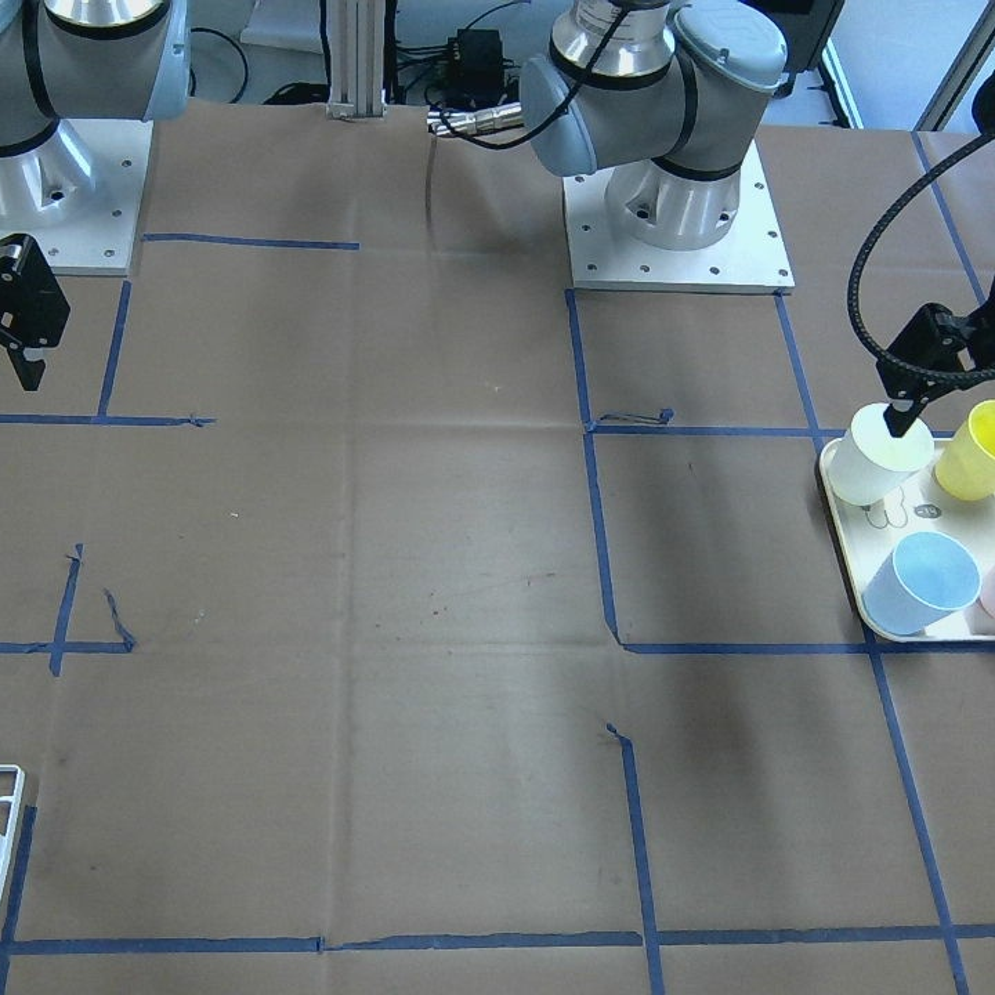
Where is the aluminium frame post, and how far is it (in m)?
(355, 28), 1.088 m
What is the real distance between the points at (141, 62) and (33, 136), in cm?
16.2
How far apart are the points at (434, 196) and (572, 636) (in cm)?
56.3
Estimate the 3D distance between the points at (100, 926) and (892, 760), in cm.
66.3
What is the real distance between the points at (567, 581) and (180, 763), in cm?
37.8
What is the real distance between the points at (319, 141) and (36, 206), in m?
0.34
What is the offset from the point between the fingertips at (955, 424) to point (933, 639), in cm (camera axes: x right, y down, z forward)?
10.2, 17.6, 22.1
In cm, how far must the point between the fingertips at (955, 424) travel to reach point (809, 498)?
30.4
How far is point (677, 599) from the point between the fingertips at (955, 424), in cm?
30.9
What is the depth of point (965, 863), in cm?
78.7
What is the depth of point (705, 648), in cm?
86.9
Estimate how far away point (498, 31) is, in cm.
232.6
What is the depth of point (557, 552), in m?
0.91
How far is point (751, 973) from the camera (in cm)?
73.8
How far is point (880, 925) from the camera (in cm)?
76.2
